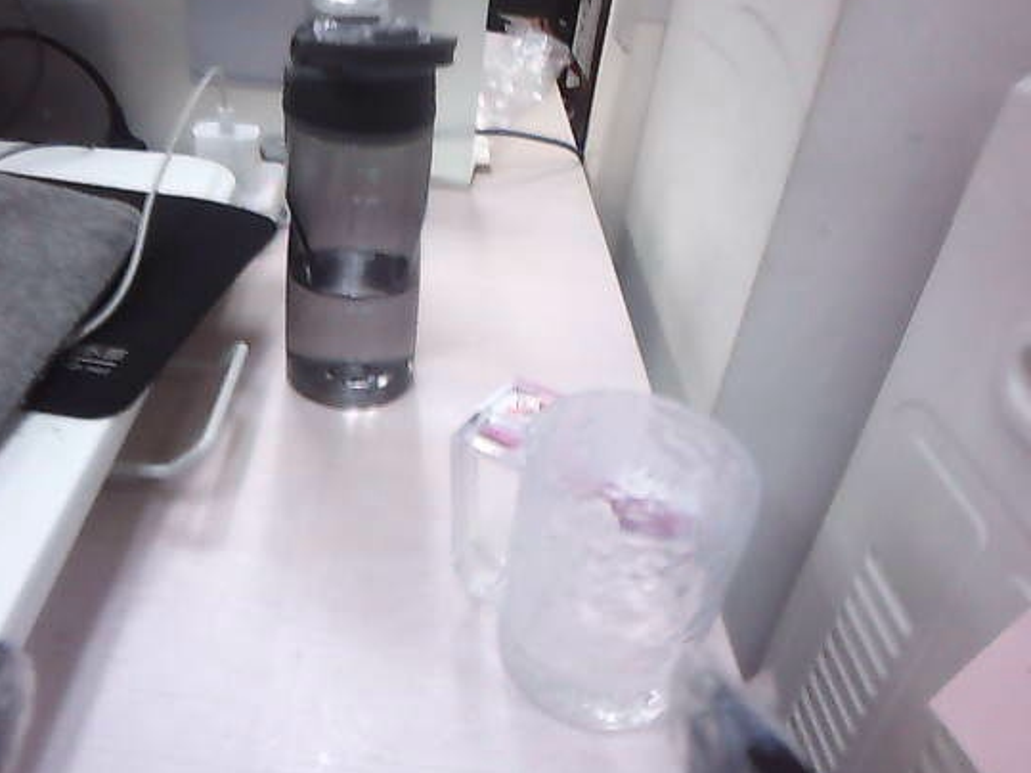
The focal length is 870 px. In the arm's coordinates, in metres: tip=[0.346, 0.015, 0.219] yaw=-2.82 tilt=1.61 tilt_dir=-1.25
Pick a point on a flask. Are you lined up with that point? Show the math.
Flask: at (356, 201)
Going straight down, the gripper lands: below the picture
Error right in the picture: about -0.030 m
Error up in the picture: about 0.327 m
Picture right, in the arm's axes = (cos(yaw), sin(yaw)) = (cos(-2.82), sin(-2.82)) = (-0.949, -0.316)
Picture up, in the arm's axes = (-sin(yaw), cos(yaw)) = (0.316, -0.949)
Move = error right * picture right + error up * picture up = -0.030 * (-0.949, -0.316) + 0.327 * (0.316, -0.949) = (0.132, -0.301) m
Goal = tip + move = (0.346, 0.015) + (0.132, -0.301) = (0.478, -0.286) m
Distance to move = sqrt(0.132^2 + (-0.301)^2) = 0.329 m
Lined up (within 0.02 m)? 0.329 >= 0.02, so no
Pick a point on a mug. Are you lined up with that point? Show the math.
Mug: at (620, 555)
Going straight down, the gripper lands: below the picture
Error right in the picture: about 0.068 m
Error up in the picture: about 0.149 m
Picture right, in the arm's axes = (cos(yaw), sin(yaw)) = (cos(-2.82), sin(-2.82)) = (-0.949, -0.316)
Picture up, in the arm's axes = (-sin(yaw), cos(yaw)) = (0.316, -0.949)
Move = error right * picture right + error up * picture up = 0.068 * (-0.949, -0.316) + 0.149 * (0.316, -0.949) = (-0.017, -0.163) m
Goal = tip + move = (0.346, 0.015) + (-0.017, -0.163) = (0.329, -0.148) m
Distance to move = sqrt((-0.017)^2 + (-0.163)^2) = 0.164 m
Lined up (within 0.02 m)? 0.164 >= 0.02, so no
